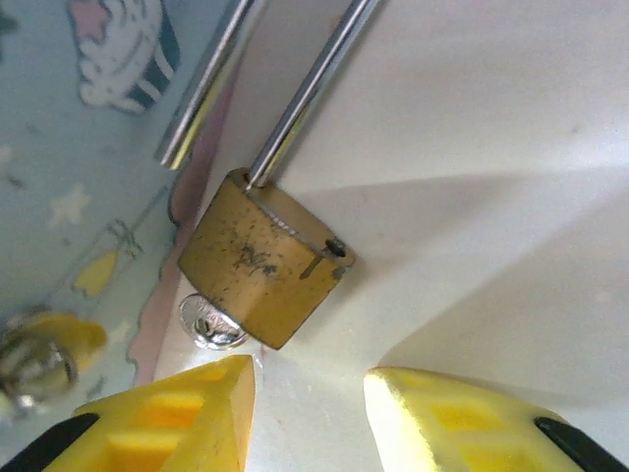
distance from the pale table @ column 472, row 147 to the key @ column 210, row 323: 6.8 centimetres
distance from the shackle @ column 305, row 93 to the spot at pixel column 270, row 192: 2.0 centimetres
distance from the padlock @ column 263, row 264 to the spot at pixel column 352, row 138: 2.9 centimetres
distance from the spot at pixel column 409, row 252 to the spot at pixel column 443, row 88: 3.1 centimetres
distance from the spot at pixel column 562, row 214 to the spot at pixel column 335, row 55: 4.7 centimetres
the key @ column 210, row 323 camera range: 9.2 centimetres
